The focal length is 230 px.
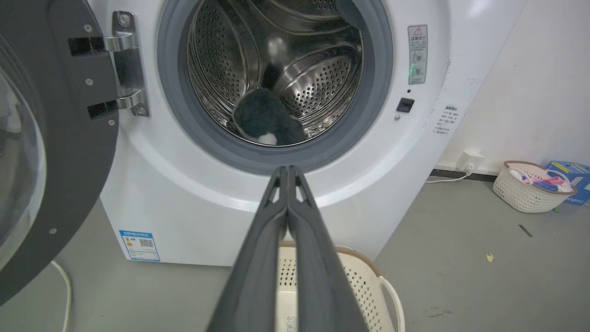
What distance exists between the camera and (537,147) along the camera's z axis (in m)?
1.054

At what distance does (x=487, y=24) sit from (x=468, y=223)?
2.797ft

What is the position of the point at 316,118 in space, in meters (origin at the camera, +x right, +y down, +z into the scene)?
(0.086, -0.138, 0.744)

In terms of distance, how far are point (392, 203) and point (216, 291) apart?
0.442m

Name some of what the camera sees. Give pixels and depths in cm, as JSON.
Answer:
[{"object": "steel drum", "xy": [217, 60], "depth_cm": 64.4}]

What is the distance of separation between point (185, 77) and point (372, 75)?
0.951ft

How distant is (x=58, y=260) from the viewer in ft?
1.673

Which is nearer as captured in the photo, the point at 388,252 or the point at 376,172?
the point at 376,172

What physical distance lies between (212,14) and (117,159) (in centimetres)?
45.4

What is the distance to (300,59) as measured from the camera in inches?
25.92

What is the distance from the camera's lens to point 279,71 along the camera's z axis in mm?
672

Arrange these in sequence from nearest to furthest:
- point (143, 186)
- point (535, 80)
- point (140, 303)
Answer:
point (143, 186), point (140, 303), point (535, 80)

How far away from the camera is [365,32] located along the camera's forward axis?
305mm

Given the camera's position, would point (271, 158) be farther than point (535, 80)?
No

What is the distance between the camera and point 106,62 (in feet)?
0.848

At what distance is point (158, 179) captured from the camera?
391 mm

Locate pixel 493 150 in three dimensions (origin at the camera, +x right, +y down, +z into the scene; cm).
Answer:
(97.9, -4.6, 104.4)

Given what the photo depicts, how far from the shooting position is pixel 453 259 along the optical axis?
27.95 inches
